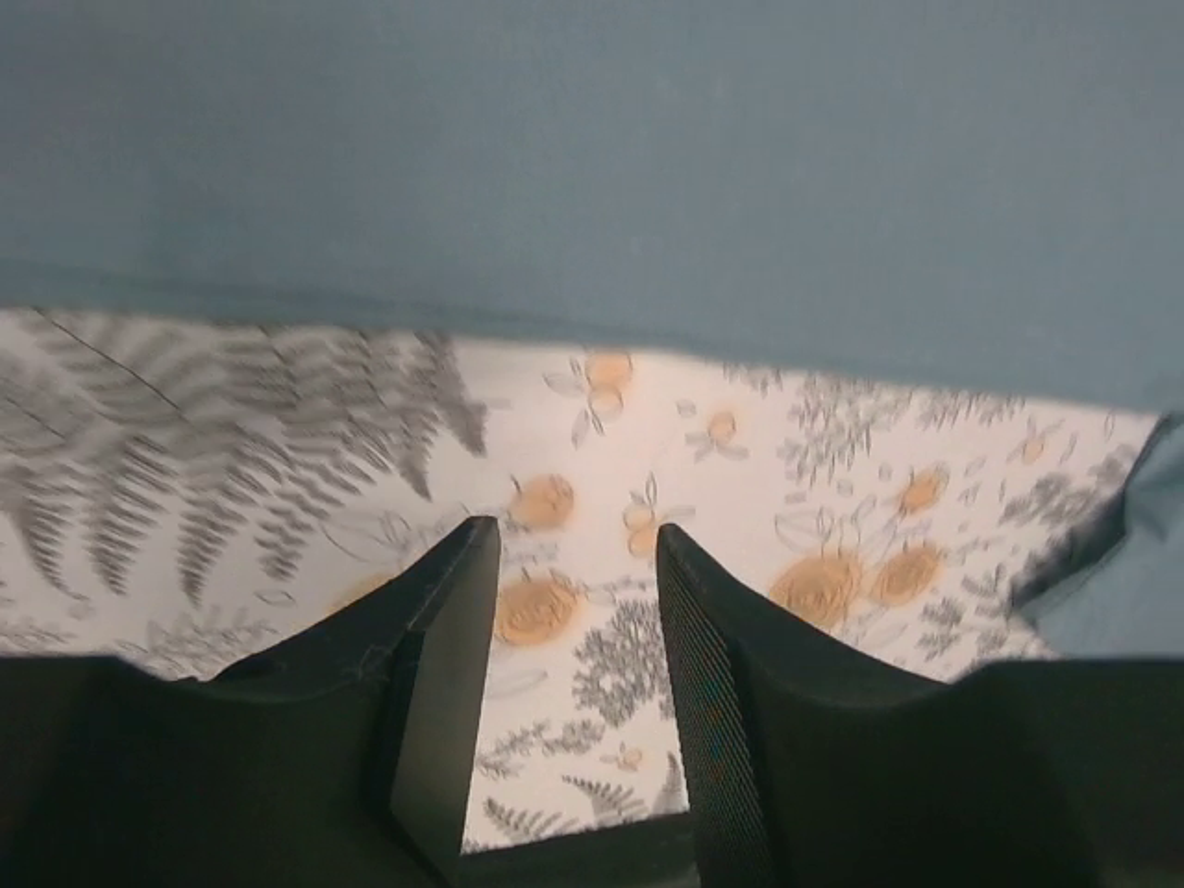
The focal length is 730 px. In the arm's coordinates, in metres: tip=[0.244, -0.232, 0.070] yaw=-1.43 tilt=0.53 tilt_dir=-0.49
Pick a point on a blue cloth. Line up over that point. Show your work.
Blue cloth: pixel (907, 189)
Where the gripper would land: (508, 434)
Offset right in the image ≈ 0.111 m
Offset up in the image ≈ 0.059 m
Image right, in the arm's axes = (cos(yaw), sin(yaw)) = (cos(-1.43), sin(-1.43)) = (0.140, -0.990)
Image up, in the arm's axes = (-sin(yaw), cos(yaw)) = (0.990, 0.140)
Move = offset right × image right + offset up × image up = 0.111 × (0.140, -0.990) + 0.059 × (0.990, 0.140) = (0.074, -0.102) m
Goal = tip + move = (0.244, -0.232) + (0.074, -0.102) = (0.318, -0.334) m
Distance to move = √(0.074² + (-0.102)²) = 0.126 m
Already lined up (within 0.02 m)? 0.126 ≥ 0.02, so no
